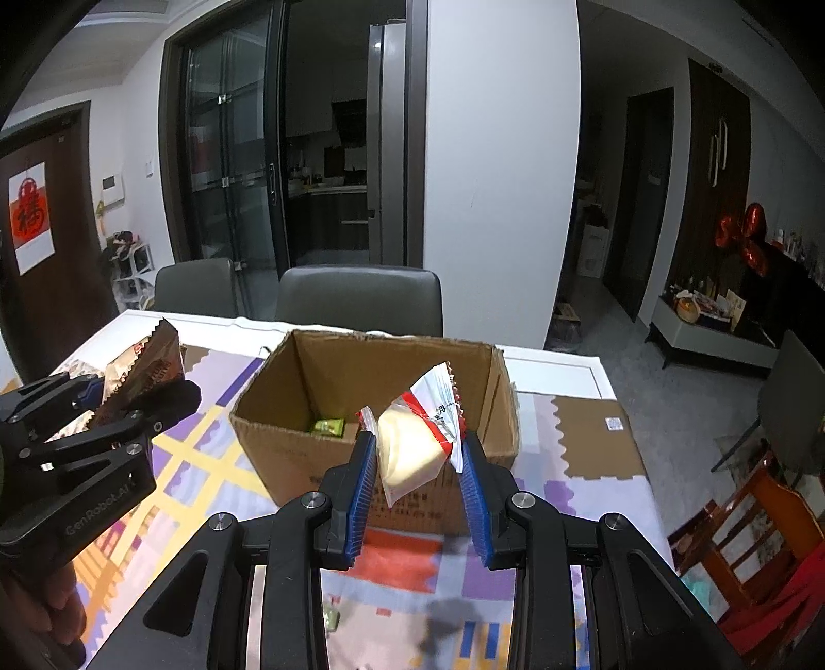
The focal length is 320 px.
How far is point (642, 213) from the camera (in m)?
2.124
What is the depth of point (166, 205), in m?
1.316
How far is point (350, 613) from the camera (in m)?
0.224
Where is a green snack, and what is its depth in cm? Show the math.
Location: (328, 426)
Endpoints: (312, 428), (344, 428)
Size in pixels = 344 - 312 = 32 px
True size ≈ 4.2 cm
Distance from the camera = focal length * true size / size in pixels = 320 * 4.2 / 32 = 42.0 cm
